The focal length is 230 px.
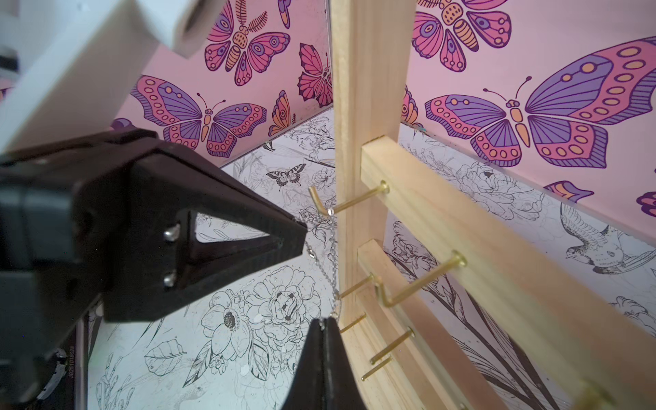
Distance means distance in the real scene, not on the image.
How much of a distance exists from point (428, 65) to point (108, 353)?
730mm

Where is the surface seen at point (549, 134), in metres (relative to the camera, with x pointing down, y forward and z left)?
(-0.103, 0.381, -0.377)

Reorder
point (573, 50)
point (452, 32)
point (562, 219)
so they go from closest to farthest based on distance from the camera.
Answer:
point (573, 50), point (562, 219), point (452, 32)

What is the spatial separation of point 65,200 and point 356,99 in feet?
0.325

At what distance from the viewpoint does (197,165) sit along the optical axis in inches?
3.99

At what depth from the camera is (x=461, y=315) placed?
298 mm

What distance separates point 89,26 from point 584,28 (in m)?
0.505

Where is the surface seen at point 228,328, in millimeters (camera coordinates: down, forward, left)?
(169, 327, 133)

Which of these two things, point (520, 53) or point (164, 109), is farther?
point (164, 109)

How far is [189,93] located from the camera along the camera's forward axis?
1.694 feet

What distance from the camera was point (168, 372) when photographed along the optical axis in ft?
0.992

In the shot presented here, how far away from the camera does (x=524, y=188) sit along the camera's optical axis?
40.7 cm

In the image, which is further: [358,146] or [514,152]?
[514,152]

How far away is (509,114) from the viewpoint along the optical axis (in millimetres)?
414

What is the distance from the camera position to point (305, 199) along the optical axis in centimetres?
46.2

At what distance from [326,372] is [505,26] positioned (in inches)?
20.22

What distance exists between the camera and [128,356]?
32.1 centimetres
